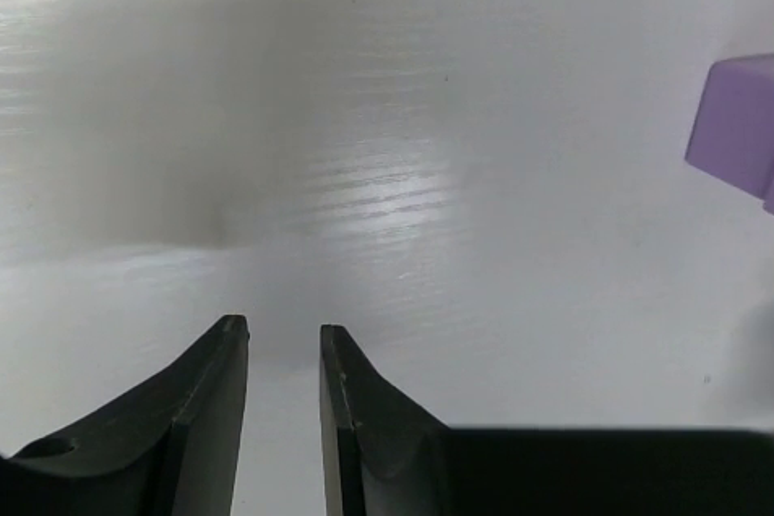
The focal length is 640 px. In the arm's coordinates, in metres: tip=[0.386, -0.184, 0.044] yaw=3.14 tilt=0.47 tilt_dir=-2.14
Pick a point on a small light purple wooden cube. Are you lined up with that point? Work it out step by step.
Small light purple wooden cube: at (756, 138)
Going straight down, the gripper lands at: (256, 276)
Offset right in the image ≈ 0.128 m
Offset up in the image ≈ 0.036 m
Image right, in the arm's axes = (cos(yaw), sin(yaw)) = (cos(3.14), sin(3.14)) = (-1.000, 0.002)
Image up, in the arm's axes = (-sin(yaw), cos(yaw)) = (-0.002, -1.000)
Move = offset right × image right + offset up × image up = 0.128 × (-1.000, 0.002) + 0.036 × (-0.002, -1.000) = (-0.128, -0.036) m
New position = tip + move = (0.386, -0.184) + (-0.128, -0.036) = (0.258, -0.220) m
Distance to move = √((-0.128)² + (-0.036)²) = 0.133 m
Lined up (within 0.02 m)? 0.133 ≥ 0.02, so no
